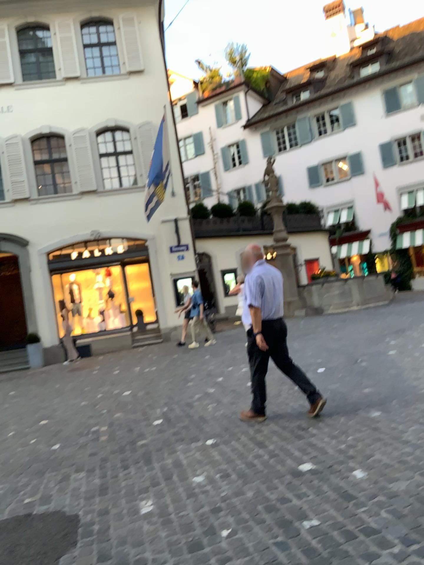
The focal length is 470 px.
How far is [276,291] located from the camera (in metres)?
4.35

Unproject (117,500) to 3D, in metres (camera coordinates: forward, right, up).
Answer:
(3.15, -0.63, -1.50)

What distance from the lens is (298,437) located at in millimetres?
3727

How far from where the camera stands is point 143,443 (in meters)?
4.16

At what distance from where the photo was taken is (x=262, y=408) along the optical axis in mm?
4441

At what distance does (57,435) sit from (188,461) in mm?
1885

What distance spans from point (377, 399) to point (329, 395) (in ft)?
1.55

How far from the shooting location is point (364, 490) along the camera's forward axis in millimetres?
2773

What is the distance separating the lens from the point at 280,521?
8.51 ft

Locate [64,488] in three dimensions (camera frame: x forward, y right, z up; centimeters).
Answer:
(351, -109, -157)

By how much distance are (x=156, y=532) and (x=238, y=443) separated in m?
1.22

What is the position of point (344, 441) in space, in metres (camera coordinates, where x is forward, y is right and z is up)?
(3.50, 0.99, -1.22)

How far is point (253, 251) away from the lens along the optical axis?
14.5 feet

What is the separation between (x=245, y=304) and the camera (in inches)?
171

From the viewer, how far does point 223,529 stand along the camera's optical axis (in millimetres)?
2600
